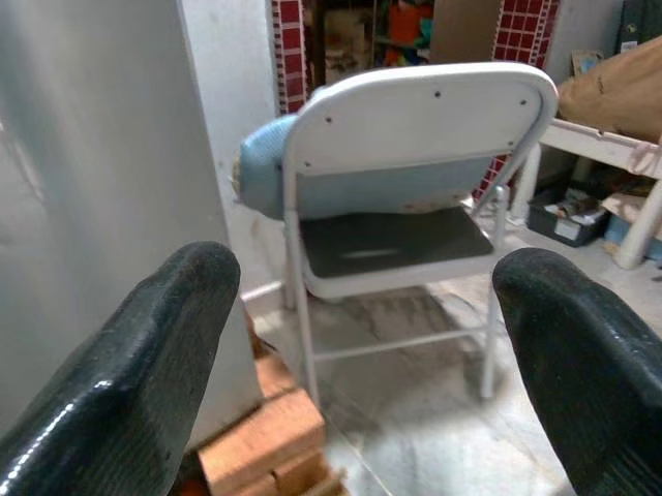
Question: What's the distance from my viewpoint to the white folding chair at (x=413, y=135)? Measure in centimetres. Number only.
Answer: 63.1

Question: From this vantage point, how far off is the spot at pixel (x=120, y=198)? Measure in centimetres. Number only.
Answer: 44.0

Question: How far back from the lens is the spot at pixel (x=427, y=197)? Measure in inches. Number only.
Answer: 32.5

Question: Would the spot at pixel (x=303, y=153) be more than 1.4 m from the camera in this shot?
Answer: nope

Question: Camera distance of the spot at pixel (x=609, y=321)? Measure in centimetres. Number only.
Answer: 6.7

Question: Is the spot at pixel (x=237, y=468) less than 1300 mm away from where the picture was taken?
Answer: yep

